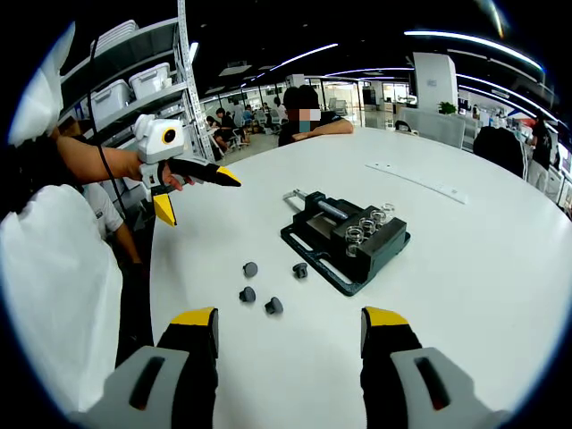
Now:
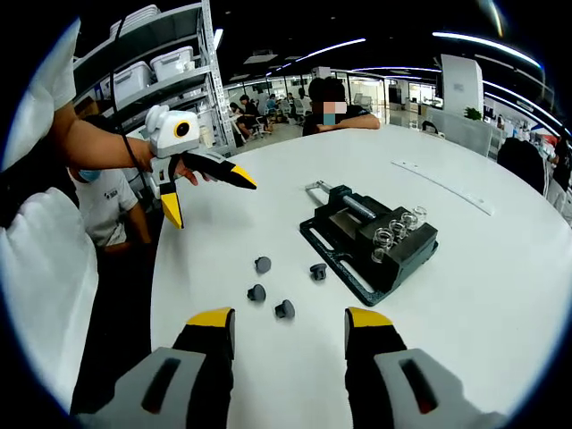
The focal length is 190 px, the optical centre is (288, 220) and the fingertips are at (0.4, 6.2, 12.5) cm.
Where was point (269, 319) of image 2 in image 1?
[260, 316]
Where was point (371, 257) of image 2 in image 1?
[346, 253]
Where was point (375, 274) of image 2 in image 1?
[351, 267]
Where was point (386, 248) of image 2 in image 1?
[358, 243]
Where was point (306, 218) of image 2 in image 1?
[285, 225]
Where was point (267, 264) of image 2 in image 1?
[254, 269]
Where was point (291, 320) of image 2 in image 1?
[280, 315]
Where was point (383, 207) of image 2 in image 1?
[356, 208]
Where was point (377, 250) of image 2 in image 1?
[350, 246]
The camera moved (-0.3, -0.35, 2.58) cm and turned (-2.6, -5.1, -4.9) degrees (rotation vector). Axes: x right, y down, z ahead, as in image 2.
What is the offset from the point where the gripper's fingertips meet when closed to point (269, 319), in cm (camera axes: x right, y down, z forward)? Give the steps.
Match in image 1: (260, 316)
Lens distortion: small
Corrected for the turn = (260, 316) rotated by (2.6, 5.1, 4.9) degrees = (270, 303)
Parallax in y = 303 - 319 = -16 px
Pixels from centre = 303 - 220 = 83 px
Depth = (focal length · move down - pixels from centre · move ahead) / parallax = (190 · (-0.35) - 83 · 2.58) / (-16) = (-66.5 - 214.14) / (-16) = -280.64 / (-16) = 17.5 cm
Right of the camera ≈ -2.0 cm
Down from the camera ≈ 10.1 cm
Offset = (right, down, depth) - fingertips = (-2.0, 10.1, 17.5) - (0.4, 6.2, 12.5) = (-2.4, 3.9, 5.0) cm
Is that point where the fingertips would close? no
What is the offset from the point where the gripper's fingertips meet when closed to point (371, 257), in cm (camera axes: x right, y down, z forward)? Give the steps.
Match in image 1: (346, 253)
Lens distortion: small
Corrected for the turn = (346, 253) rotated by (2.6, 5.1, 4.9) degrees = (362, 251)
Parallax in x = 362 - 371 = -9 px, too small to triangulate
Depth ≈ 17.7 cm
Right of the camera ≈ 8.4 cm
Down from the camera ≈ 3.8 cm
Offset = (right, down, depth) - fingertips = (8.4, 3.8, 17.7) - (0.4, 6.2, 12.5) = (8.0, -2.4, 5.2) cm
Is that point where the fingertips would close? no
